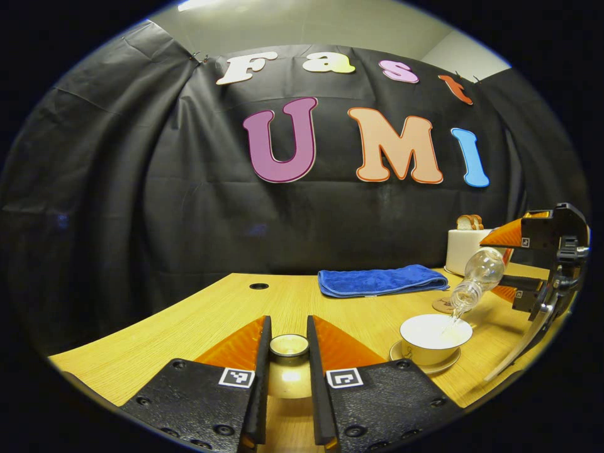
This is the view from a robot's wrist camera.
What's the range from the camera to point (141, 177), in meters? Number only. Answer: 0.456
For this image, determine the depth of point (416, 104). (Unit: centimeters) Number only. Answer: 54.0
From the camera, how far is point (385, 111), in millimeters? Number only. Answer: 561
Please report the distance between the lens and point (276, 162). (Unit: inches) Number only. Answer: 24.1
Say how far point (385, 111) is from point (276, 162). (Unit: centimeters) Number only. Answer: 44.6
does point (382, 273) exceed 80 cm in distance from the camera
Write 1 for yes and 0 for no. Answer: 0
